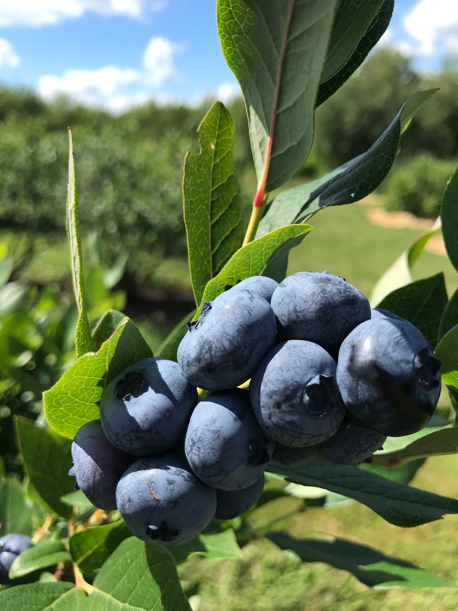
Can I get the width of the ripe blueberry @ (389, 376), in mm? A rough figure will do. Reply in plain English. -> The ripe blueberry @ (389, 376) is roughly 17 mm across.
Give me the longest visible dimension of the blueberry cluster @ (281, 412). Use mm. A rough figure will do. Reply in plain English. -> The true length of the blueberry cluster @ (281, 412), not its pixel size, is 57 mm.
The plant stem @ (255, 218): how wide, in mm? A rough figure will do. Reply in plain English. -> The plant stem @ (255, 218) is roughly 2 mm across.
